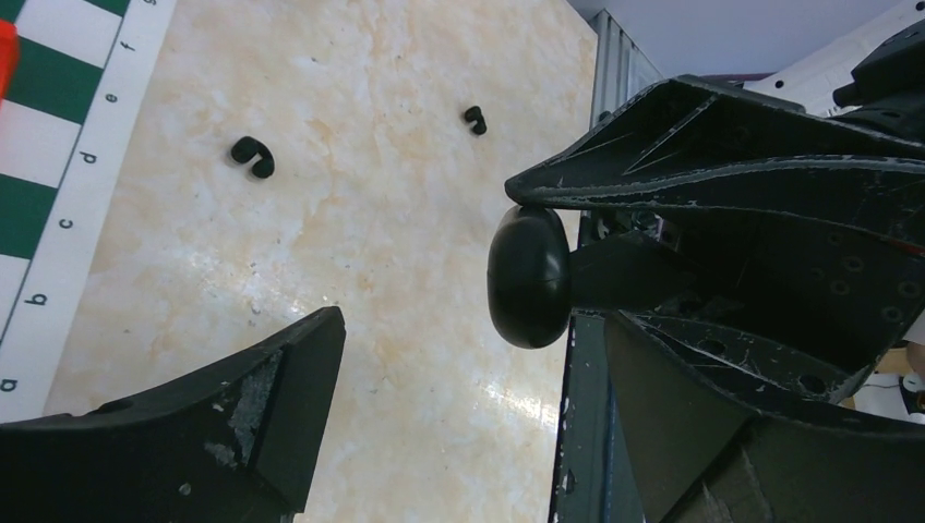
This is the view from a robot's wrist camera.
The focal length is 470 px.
Prompt: Robot, how far forward along the gripper's pointing direction is the black earbud at <249, 147> from your fingertips? Reply in plain English.
Response: Roughly 0.154 meters ahead of the tips.

Prompt: What's the horizontal offset of the black earbud at <249, 147> from the tool tip in this view? Reply in plain English.
Response: 0.134 meters left, approximately.

